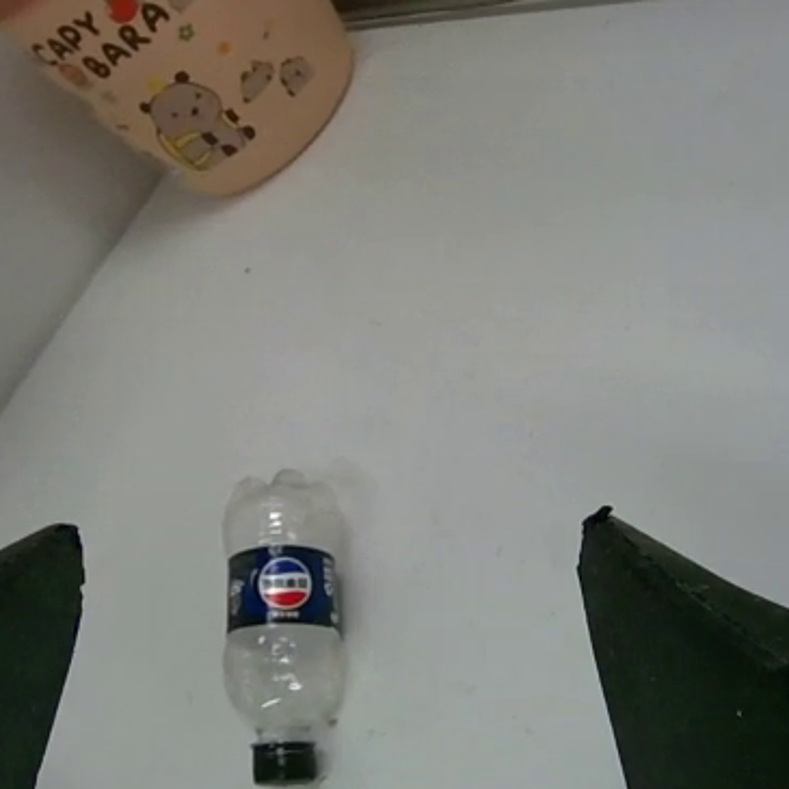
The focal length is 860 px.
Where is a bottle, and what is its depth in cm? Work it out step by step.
Position in the image: (282, 524)
Edges: (284, 470), (284, 783)
Span in pixels = 783 - 470 = 313 px
True span: about 15.8 cm
Distance = focal length * true span / span in pixels = 860 * 15.8 / 313 = 43.4 cm
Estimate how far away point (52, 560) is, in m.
0.13
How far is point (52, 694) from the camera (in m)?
0.14
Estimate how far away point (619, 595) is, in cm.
12.7
